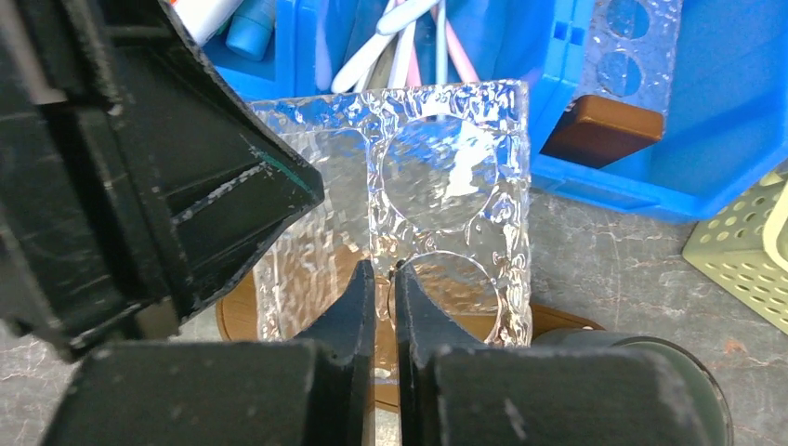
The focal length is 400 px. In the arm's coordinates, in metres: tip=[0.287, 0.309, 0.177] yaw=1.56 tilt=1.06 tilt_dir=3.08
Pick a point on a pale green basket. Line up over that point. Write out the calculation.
Pale green basket: pixel (737, 245)
Spot straight below the gripper: (371, 282)
Offset right in the image ≈ 0.259 m
Offset up in the image ≈ 0.025 m
Image right, in the arm's axes = (cos(yaw), sin(yaw)) = (cos(1.56), sin(1.56)) = (0.011, 1.000)
Image up, in the arm's axes = (-sin(yaw), cos(yaw)) = (-1.000, 0.011)
Move = offset right * image right + offset up * image up = 0.259 * (0.011, 1.000) + 0.025 * (-1.000, 0.011) = (-0.022, 0.259) m
Goal = tip + move = (0.287, 0.309) + (-0.022, 0.259) = (0.265, 0.568) m
Distance to move = sqrt((-0.022)^2 + 0.259^2) = 0.260 m
Lined up already (within 0.02 m)? 0.260 >= 0.02, so no
